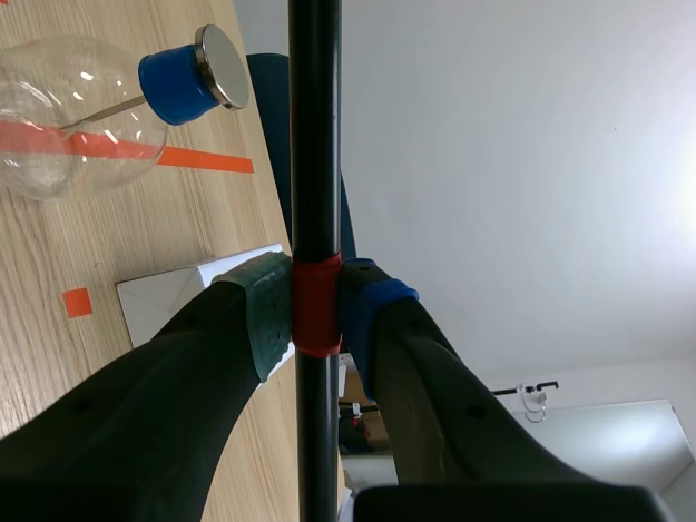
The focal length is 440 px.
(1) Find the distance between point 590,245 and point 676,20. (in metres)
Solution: ~0.783 metres.
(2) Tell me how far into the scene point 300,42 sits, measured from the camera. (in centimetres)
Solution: ~10.2 centimetres.
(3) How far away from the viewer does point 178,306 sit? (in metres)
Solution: ~0.331 metres.
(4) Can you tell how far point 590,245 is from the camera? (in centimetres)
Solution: ~166.4 centimetres.
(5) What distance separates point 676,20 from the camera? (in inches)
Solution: ~45.9 inches.
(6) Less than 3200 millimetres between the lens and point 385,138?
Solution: Yes.
